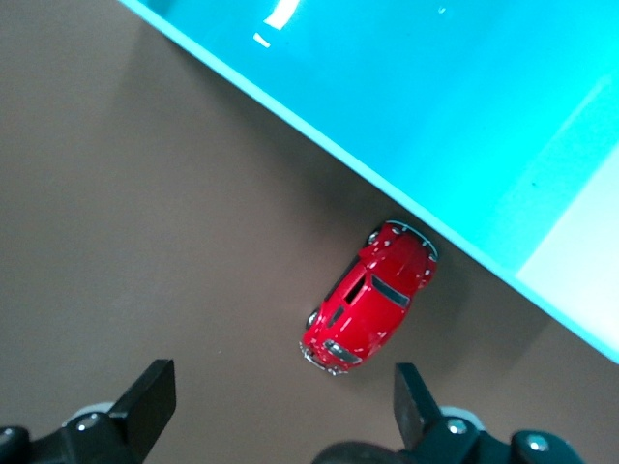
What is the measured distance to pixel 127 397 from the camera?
120 millimetres

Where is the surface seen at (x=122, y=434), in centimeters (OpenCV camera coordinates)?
(-5.6, 5.9, 10.9)

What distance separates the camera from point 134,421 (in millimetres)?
116

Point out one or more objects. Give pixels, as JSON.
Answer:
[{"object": "blue box", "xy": [405, 87]}]

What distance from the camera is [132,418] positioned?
0.115 m

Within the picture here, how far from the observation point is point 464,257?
0.206 m

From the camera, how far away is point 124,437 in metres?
0.109

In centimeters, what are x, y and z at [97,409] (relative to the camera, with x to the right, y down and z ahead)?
(-11.4, 9.4, 19.7)

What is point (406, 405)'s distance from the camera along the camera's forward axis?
0.128 meters

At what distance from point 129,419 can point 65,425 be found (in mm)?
16

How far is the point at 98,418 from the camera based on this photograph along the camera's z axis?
10.7 cm

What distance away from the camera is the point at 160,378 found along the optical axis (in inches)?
5.33
